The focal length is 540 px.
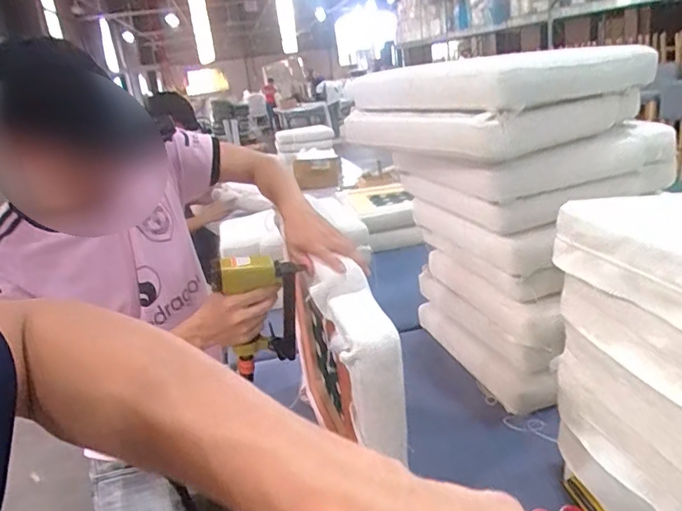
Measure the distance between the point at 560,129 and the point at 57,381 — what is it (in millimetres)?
964

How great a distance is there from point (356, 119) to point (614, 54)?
54.2 cm

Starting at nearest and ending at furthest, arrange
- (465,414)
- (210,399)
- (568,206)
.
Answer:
(210,399), (568,206), (465,414)

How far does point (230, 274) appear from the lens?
81.1 centimetres

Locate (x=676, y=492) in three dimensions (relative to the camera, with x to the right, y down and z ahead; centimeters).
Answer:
(41.9, 29.6, 67.6)

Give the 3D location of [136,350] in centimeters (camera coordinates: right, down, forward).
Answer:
(-11.6, 5.4, 30.6)

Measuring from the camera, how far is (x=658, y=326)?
2.155 feet

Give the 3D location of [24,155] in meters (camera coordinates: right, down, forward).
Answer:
(-0.555, -0.176, 0.948)

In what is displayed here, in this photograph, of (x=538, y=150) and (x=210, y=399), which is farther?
(x=538, y=150)

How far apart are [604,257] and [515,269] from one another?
36.5 cm

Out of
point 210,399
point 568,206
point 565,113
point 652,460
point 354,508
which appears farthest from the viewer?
point 565,113

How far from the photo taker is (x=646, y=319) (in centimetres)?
67.4

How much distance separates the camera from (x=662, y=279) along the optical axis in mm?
649

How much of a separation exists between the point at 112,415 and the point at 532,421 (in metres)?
1.034

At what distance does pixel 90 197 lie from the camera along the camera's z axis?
2.988ft

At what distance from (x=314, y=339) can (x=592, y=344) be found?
0.527 m

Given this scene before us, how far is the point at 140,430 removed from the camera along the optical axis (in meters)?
0.276

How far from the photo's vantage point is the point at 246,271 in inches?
32.02

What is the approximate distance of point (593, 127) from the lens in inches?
41.15

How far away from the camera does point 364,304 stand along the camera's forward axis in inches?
33.64

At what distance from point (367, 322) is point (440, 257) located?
2.168ft

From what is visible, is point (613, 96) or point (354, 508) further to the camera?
point (613, 96)

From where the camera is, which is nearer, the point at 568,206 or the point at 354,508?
the point at 354,508
